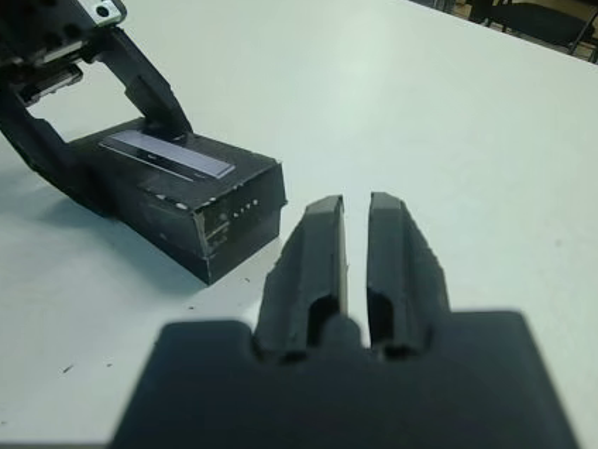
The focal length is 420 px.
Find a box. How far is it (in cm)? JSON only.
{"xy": [200, 196], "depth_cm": 18.0}
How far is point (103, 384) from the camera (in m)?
0.15
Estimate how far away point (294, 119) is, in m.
0.32
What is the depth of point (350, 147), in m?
0.30
